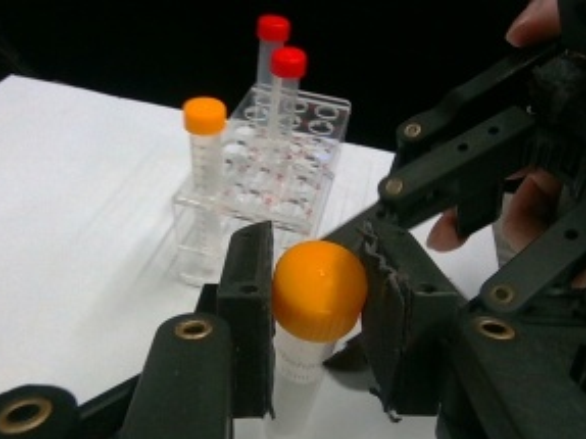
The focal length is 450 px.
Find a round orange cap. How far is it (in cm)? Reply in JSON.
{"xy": [205, 111], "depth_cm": 21.9}
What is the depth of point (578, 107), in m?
0.127
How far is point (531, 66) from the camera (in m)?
0.142
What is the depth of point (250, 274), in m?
0.082
